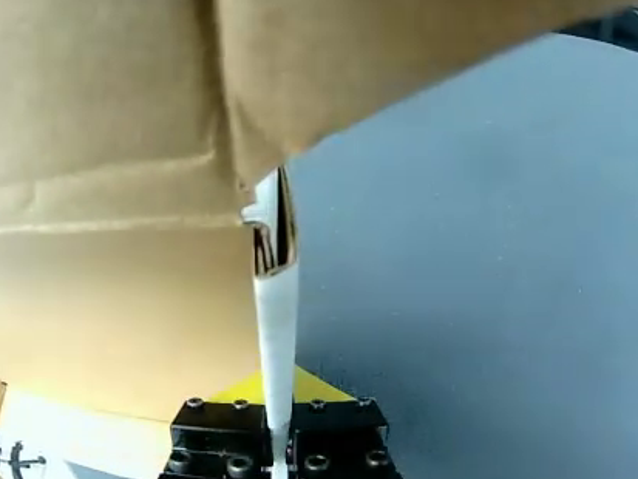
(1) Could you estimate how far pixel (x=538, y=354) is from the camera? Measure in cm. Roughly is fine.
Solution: I'd estimate 15 cm.
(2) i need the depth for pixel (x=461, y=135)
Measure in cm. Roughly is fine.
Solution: Around 25 cm.
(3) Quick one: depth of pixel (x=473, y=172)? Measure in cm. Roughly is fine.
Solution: That's 23 cm.
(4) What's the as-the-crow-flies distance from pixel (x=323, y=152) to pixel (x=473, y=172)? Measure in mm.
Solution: roughly 143 mm
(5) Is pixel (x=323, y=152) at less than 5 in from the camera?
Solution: no
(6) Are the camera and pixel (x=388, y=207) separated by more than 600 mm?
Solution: no
